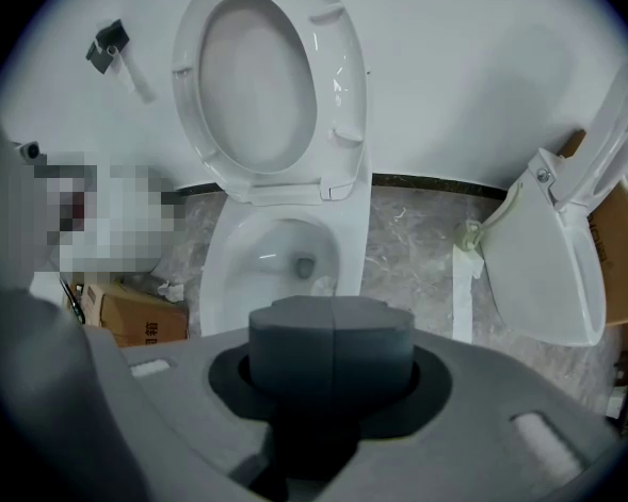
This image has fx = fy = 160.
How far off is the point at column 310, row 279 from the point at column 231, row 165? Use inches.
16.2 inches
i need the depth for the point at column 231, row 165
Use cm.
30.8 centimetres
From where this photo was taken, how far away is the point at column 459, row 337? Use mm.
482 millimetres
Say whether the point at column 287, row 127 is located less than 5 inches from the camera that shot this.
No
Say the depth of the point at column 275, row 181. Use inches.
13.4 inches
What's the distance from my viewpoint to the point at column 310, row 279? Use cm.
55.4 centimetres
